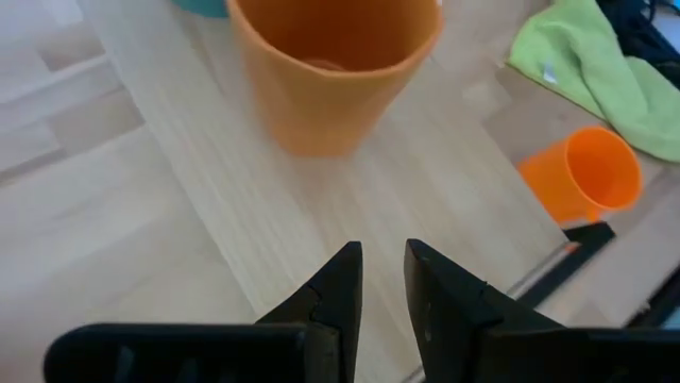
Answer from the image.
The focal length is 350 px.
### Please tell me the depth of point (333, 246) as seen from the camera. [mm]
208 mm

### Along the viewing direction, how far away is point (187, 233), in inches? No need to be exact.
13 in

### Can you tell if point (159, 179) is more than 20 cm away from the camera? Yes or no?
yes

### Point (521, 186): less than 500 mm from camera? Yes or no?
yes

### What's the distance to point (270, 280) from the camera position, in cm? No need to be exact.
20 cm

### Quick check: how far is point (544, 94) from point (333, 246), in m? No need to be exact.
0.42 m

